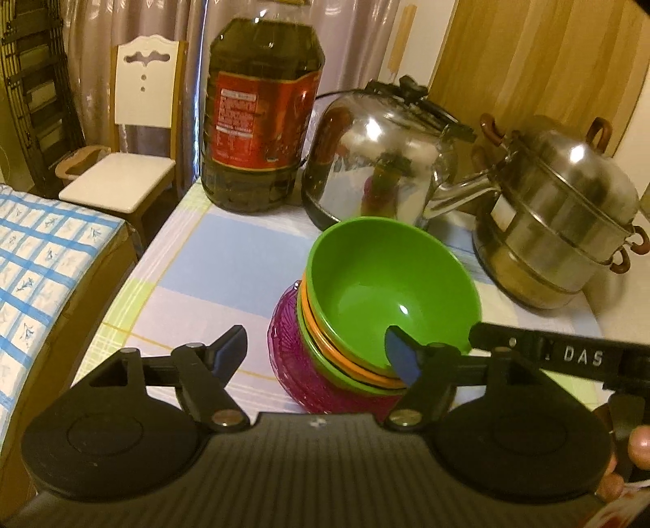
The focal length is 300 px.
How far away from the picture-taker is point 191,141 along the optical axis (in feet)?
4.543

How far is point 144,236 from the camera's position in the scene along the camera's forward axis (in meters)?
1.072

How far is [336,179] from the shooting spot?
0.410 meters

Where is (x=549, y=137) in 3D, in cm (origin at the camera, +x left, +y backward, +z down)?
(-33.2, -31.2, -16.8)

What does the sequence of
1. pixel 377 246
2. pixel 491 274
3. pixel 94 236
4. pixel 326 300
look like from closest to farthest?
pixel 326 300, pixel 377 246, pixel 491 274, pixel 94 236

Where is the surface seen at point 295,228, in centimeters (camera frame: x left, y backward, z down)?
(3.2, -45.4, -4.1)

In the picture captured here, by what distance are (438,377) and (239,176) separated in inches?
15.11

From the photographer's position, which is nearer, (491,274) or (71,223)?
(491,274)

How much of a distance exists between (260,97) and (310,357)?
0.961 ft

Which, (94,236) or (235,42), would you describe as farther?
(94,236)

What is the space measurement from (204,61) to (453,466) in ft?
5.117

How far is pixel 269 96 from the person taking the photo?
1.071 ft

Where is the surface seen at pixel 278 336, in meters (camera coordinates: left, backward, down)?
(0.035, -0.267, 0.073)

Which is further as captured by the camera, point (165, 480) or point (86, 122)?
point (86, 122)

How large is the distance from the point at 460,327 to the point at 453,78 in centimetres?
43.5

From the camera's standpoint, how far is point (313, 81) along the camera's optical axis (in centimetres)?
34.6

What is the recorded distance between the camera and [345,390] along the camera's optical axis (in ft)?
0.825

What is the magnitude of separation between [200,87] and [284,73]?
1.211m

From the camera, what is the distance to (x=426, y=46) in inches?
18.99

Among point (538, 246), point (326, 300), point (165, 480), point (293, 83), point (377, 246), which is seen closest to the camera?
point (165, 480)

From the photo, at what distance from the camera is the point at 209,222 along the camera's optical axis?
42.2cm

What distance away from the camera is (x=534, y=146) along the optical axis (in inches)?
13.23

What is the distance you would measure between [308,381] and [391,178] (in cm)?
27.7
